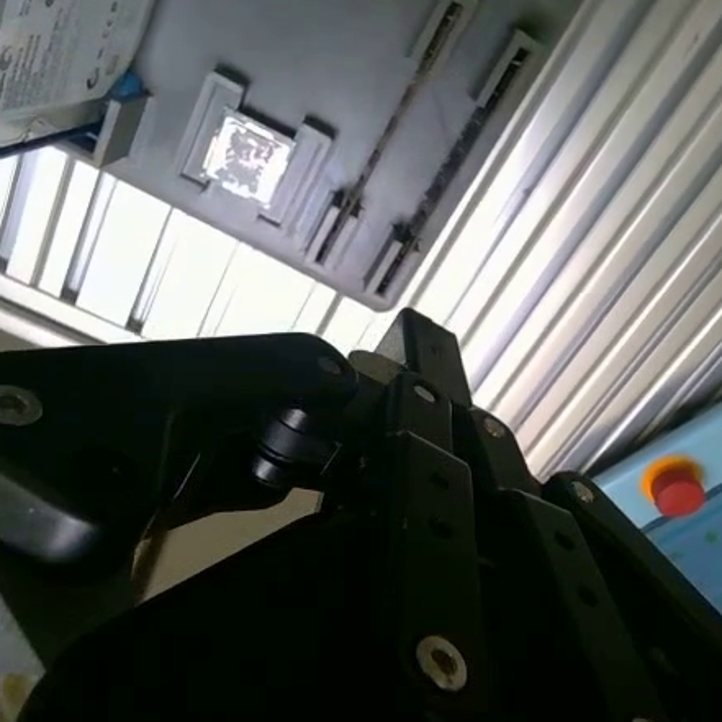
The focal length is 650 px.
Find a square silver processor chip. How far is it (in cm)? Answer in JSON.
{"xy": [249, 154], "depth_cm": 31.7}
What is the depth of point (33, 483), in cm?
6.5
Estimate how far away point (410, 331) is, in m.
0.152
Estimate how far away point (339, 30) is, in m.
0.301
